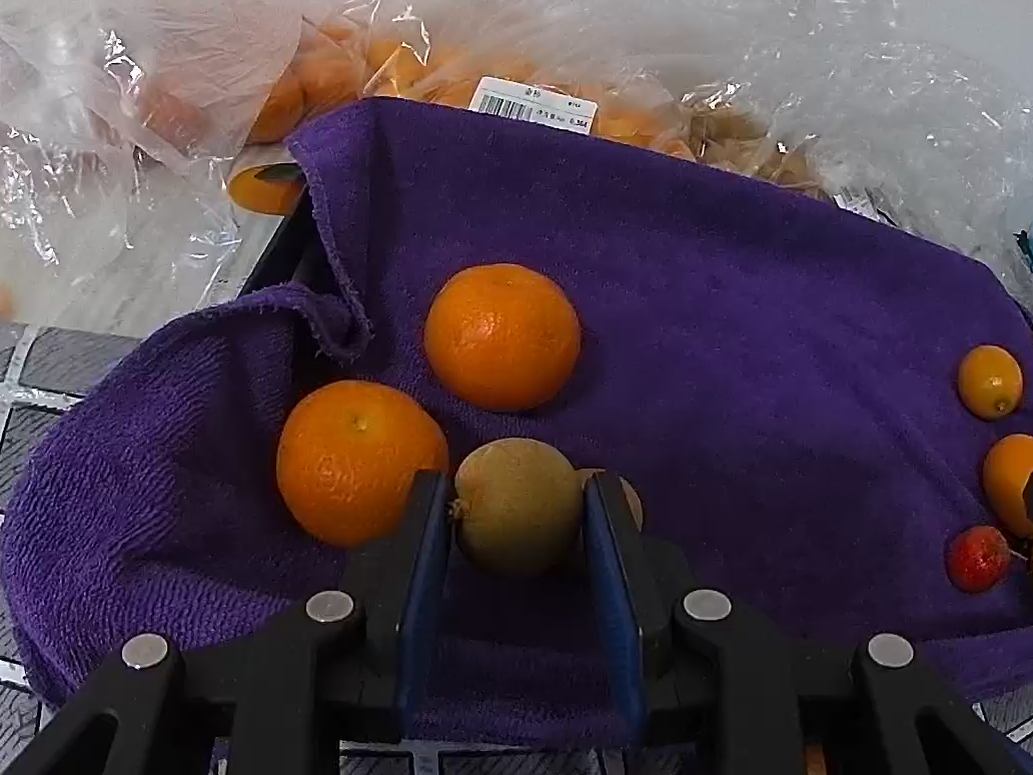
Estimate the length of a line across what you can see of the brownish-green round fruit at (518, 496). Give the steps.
Real size ~ 2.7 cm
Edge pixels: (504, 572), (529, 438)
Apparent size = sqrt((529 - 504)**2 + (572 - 438)**2) = 136 px
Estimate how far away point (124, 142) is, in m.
0.181
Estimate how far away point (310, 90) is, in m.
0.274
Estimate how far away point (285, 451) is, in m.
0.126
